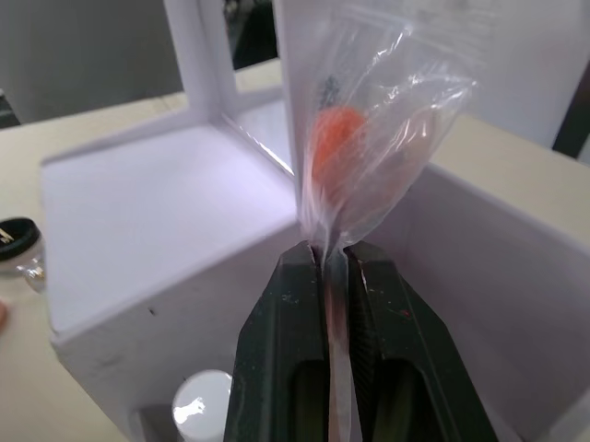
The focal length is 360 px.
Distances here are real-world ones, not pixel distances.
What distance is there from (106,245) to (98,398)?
0.215 feet

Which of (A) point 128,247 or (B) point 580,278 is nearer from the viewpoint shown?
(B) point 580,278

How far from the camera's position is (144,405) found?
0.549 ft

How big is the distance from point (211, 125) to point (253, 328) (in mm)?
222

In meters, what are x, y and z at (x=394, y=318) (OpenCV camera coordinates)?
(0.017, 0.018, 0.063)

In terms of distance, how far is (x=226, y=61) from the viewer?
25.7cm

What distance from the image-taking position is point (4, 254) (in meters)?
0.315

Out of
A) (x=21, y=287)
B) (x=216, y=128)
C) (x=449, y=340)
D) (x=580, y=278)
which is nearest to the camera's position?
(x=449, y=340)

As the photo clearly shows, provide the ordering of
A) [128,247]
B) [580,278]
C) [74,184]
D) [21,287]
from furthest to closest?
[21,287]
[74,184]
[128,247]
[580,278]

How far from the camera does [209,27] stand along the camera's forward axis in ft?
0.781

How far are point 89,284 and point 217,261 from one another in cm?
5.3

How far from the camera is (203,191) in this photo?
195 mm

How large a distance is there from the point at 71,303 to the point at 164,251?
40 millimetres

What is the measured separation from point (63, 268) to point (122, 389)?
0.059m

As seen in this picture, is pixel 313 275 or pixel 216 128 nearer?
pixel 313 275

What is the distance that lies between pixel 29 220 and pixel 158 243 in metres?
0.260

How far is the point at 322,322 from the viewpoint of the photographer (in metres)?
0.061

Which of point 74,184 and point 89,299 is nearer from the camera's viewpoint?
point 89,299

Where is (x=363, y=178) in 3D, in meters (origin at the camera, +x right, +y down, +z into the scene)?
(0.016, -0.009, 0.083)

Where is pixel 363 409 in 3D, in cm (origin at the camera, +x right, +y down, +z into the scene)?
(1.3, 3.5, 6.6)

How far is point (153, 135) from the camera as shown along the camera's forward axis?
25.7 centimetres

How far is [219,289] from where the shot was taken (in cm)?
15.7

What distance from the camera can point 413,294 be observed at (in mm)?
68
